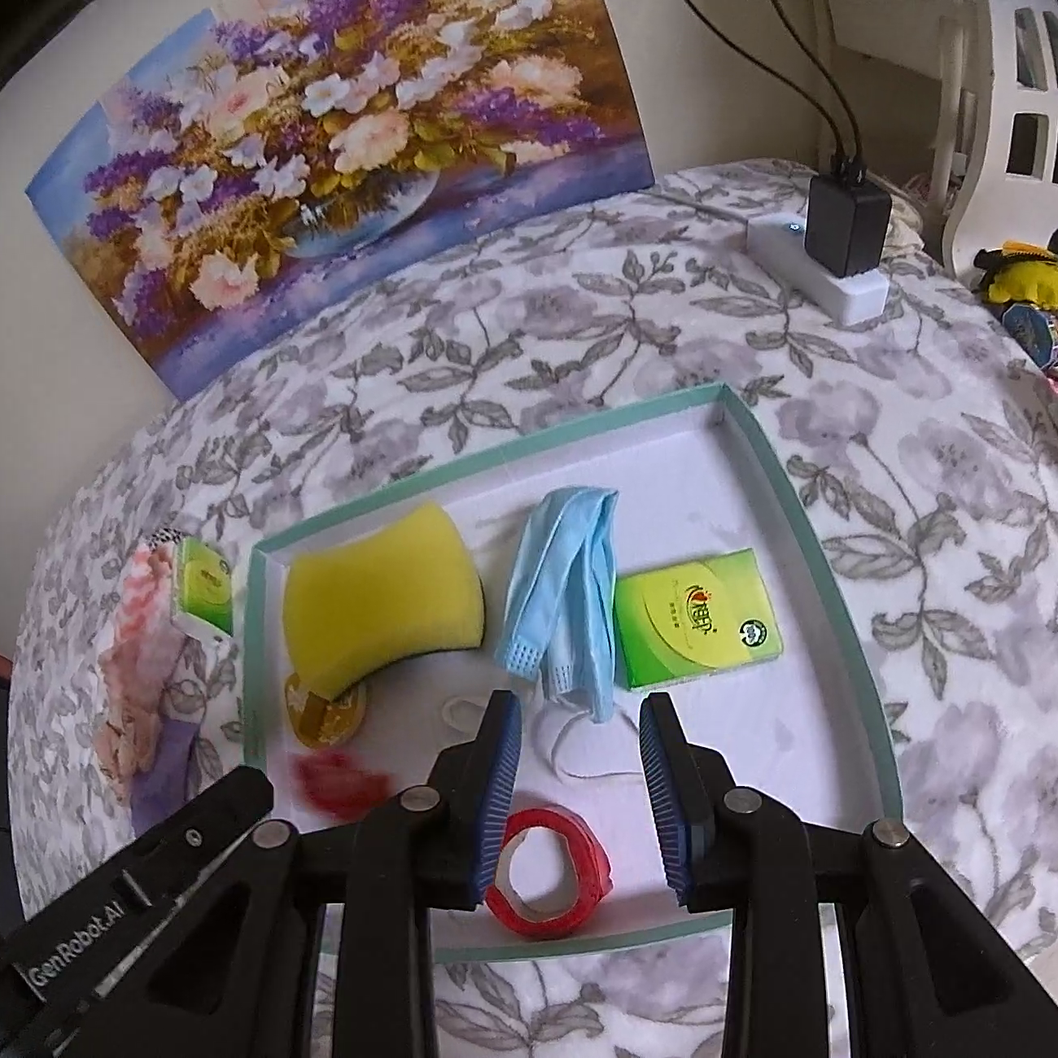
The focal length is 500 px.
If the arm must stay on the far side of the blue face mask from the sponge, which side of the blue face mask should it be on, right or left? right
If the image is rotated 180 degrees, which side of the sponge does the red tape roll end up on: right or left? left
Moving your eyes downward from the top of the picture, which do you hit first: the sponge or the red tape roll? the sponge
If you index the photo as a matrix with rows counted from the top, does the blue face mask sit in a later row than the red tape roll? no
